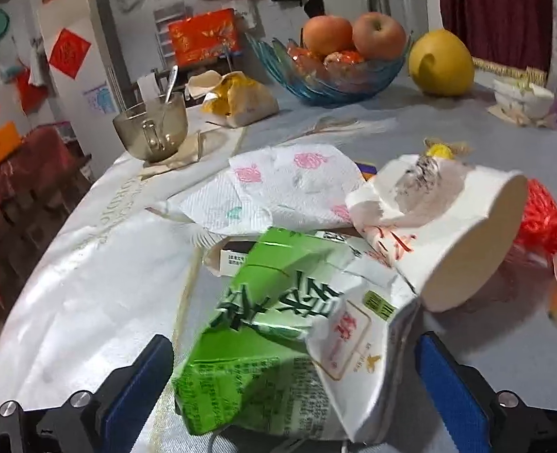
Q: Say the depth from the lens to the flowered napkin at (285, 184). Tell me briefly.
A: About 18.3 centimetres.
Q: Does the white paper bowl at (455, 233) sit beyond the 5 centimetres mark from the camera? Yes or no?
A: Yes
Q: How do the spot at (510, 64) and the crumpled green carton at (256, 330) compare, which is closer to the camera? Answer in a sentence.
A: I'd say the crumpled green carton at (256, 330).
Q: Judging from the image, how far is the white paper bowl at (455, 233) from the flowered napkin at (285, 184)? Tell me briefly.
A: ~10.7 centimetres
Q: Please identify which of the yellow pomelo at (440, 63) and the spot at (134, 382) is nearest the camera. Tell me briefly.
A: Closer: the spot at (134, 382)
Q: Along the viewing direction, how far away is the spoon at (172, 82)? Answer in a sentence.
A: It's about 39.4 centimetres away.
